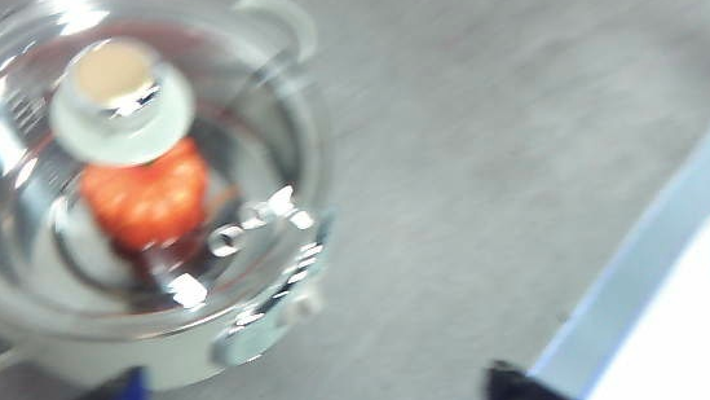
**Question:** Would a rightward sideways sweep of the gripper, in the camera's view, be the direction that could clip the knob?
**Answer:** No.

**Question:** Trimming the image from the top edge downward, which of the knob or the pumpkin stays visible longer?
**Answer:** The pumpkin.

